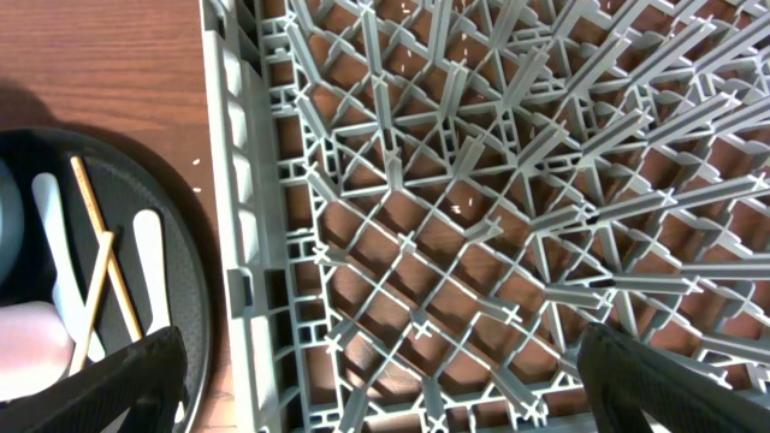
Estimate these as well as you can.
Projected onto the approach axis, the distance from the fingertips to the shallow black tray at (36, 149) comes to 10.5 inches.
With the gripper as reference, the pegged grey plastic rack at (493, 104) sits to the right.
Relative to the end effector, the shallow black tray falls on the left.
Ignoring sideways offset, the pegged grey plastic rack is ahead of the fingertips along the approach axis by 10.4 inches.
